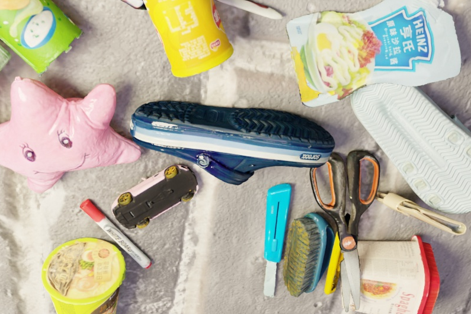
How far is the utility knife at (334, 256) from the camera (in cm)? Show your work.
Opposite edges: (334, 220), (329, 294)
Physical size parallel to the image plane ≈ 11.0 cm
Apparent size = √((334 − 329)² + (294 − 220)²) = 74 px
Focal length ≈ 540 px
Distance from the camera = focal length × physical size / apparent size = 540 × 11.0 / 74 = 80.3 cm
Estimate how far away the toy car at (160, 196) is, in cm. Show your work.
Opposite edges: (116, 219), (193, 172)
Physical size parallel to the image plane ≈ 12.3 cm
Apparent size = √((193 − 116)² + (219 − 172)²) = 90 px
Distance from the camera = focal length × physical size / apparent size = 540 × 12.3 / 90 = 73.8 cm
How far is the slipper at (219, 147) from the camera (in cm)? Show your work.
Opposite edges: (130, 133), (333, 151)
Physical size parallel to the image plane ≈ 24.8 cm
Apparent size = √((333 − 130)² + (151 − 133)²) = 204 px
Distance from the camera = focal length × physical size / apparent size = 540 × 24.8 / 204 = 65.6 cm
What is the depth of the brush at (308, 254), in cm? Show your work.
Opposite edges: (316, 212), (295, 296)
Physical size parallel to the image plane ≈ 12.9 cm
Apparent size = √((316 − 295)² + (296 − 212)²) = 87 px
Distance from the camera = focal length × physical size / apparent size = 540 × 12.9 / 87 = 80.1 cm
